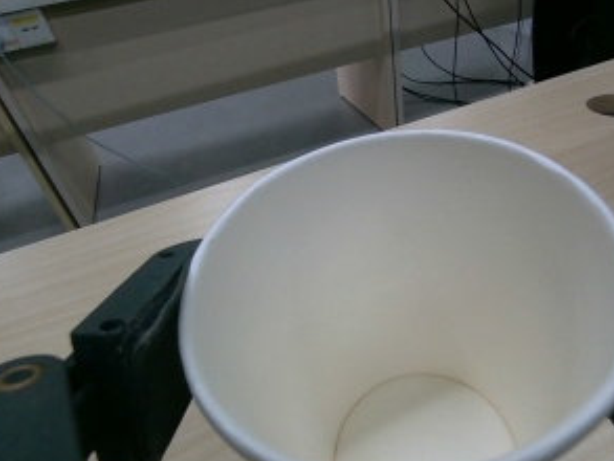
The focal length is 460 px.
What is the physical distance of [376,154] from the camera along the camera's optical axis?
0.09 metres

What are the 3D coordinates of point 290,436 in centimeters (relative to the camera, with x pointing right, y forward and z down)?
(-0.3, 9.0, 4.1)

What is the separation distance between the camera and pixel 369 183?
0.307 ft

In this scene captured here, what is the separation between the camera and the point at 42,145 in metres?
1.39

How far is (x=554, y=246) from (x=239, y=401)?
6.1 centimetres

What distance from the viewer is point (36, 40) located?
1.25 meters

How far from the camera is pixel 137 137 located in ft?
7.17

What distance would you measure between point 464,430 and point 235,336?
68 millimetres

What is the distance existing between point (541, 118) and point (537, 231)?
0.36 m

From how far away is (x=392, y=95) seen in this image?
168.5 cm

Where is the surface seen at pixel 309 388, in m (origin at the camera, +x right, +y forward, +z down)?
(0.001, 0.107, 0.037)

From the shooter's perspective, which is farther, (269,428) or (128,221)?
(128,221)

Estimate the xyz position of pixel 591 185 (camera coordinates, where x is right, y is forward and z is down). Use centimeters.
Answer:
(19.5, 29.4, -3.1)

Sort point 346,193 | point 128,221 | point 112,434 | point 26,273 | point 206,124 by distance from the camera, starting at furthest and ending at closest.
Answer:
point 206,124 > point 128,221 > point 26,273 > point 346,193 > point 112,434

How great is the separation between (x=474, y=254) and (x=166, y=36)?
1439mm

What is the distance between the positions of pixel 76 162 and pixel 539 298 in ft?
5.92

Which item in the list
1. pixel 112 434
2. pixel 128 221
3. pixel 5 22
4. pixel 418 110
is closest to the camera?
pixel 112 434

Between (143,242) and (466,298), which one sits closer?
(466,298)

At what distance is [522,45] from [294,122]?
0.98 m

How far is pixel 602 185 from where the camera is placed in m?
0.29

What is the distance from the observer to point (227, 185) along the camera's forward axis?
0.38 metres

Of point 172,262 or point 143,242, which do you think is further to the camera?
point 143,242

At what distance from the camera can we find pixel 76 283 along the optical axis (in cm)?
30.9
